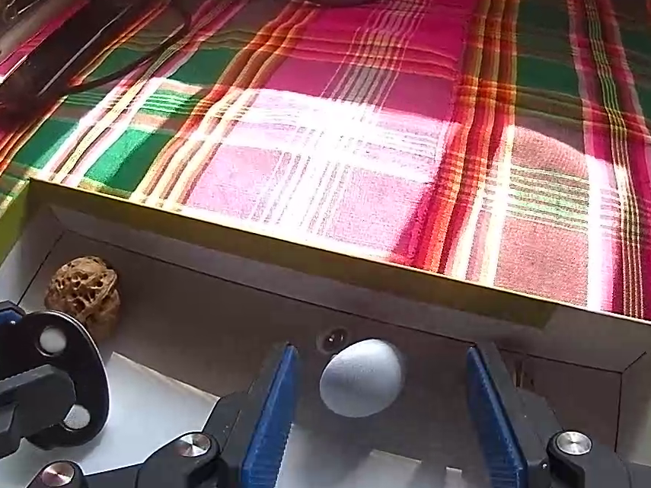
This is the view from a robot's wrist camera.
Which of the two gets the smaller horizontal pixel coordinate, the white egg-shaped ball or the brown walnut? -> the brown walnut
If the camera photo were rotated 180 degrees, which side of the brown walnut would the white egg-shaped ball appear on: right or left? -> left
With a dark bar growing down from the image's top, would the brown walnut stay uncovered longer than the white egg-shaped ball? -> no
